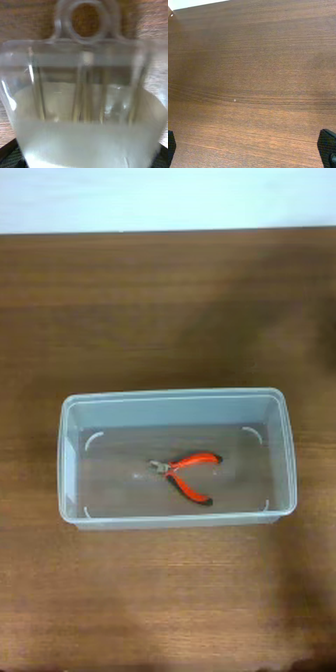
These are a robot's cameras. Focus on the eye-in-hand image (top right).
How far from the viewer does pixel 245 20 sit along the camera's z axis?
0.495 m

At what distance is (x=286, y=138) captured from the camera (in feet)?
0.964

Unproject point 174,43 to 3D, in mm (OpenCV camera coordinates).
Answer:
(-281, -147, 541)

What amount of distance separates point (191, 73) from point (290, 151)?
1.118 ft

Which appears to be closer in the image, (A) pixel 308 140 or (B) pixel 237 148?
(A) pixel 308 140

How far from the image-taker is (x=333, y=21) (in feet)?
1.309

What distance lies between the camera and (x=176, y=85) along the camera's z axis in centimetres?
43.9

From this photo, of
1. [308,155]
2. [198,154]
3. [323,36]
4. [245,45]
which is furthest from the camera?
[245,45]

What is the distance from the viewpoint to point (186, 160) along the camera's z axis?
32.3 cm

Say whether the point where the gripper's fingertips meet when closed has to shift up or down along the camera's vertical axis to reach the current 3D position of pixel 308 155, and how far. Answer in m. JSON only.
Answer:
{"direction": "down", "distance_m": 0.094}

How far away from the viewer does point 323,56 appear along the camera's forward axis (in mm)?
358

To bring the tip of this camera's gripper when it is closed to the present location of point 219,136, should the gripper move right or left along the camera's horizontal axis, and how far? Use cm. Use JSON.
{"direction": "left", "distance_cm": 6.9}

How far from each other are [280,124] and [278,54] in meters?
0.180

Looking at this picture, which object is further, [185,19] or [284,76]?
[185,19]

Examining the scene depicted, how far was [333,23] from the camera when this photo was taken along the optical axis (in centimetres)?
39.5

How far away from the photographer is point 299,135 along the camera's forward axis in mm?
291

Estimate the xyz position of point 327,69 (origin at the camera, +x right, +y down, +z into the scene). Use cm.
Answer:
(16.8, -3.3, 34.0)

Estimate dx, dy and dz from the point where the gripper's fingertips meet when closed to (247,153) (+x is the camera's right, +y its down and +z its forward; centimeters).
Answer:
(-0.6, 10.4, 20.5)

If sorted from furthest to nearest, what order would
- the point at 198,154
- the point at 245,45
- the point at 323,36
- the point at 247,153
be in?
the point at 245,45 > the point at 323,36 > the point at 198,154 > the point at 247,153

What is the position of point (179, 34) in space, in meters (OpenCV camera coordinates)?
(-0.275, -0.186, 0.561)

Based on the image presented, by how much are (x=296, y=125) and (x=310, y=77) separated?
11.3 centimetres

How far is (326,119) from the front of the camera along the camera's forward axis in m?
0.292

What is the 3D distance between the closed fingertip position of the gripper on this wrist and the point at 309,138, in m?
0.229

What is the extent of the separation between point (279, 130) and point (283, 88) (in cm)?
9.4

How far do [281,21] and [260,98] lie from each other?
25.0 centimetres

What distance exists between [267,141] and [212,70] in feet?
0.805

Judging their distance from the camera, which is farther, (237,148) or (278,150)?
(237,148)
